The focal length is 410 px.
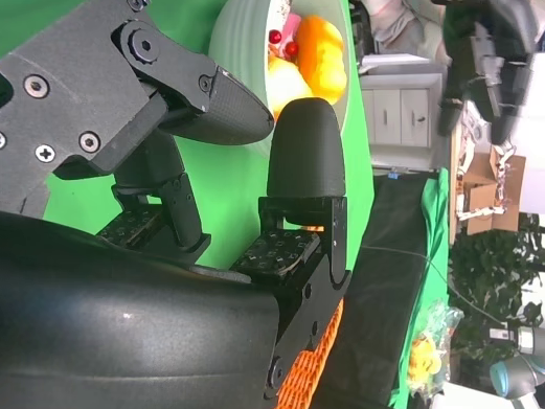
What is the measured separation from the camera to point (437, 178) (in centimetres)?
131.3

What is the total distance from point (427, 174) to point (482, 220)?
1.192 m

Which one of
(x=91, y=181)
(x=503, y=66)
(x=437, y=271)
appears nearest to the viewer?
(x=91, y=181)

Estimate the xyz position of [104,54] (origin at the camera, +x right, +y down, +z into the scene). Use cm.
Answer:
(-4.0, -3.6, 9.7)

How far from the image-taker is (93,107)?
9.6cm

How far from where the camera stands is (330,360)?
0.997 metres

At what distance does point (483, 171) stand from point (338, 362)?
1671 mm

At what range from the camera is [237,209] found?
0.467m

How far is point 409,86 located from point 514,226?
3.405 ft

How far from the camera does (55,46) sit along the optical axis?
87 mm

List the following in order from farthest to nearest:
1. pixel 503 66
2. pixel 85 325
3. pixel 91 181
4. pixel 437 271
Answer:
pixel 437 271 → pixel 503 66 → pixel 91 181 → pixel 85 325

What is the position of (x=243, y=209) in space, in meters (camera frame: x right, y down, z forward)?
(-0.034, 0.006, 0.476)

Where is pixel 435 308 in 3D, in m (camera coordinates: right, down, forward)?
(0.441, 0.280, 1.081)

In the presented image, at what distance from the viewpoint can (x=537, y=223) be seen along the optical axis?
407.9 centimetres

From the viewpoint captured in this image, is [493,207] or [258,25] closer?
[258,25]

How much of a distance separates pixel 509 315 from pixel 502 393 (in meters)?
2.933

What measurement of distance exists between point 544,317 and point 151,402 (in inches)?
203.71

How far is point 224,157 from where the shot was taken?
1.441 feet

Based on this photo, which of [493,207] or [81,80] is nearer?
[81,80]

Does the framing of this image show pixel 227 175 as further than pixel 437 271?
No

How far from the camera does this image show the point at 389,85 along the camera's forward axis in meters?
2.197

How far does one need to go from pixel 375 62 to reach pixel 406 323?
5.590ft

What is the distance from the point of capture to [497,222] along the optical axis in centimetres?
231.3
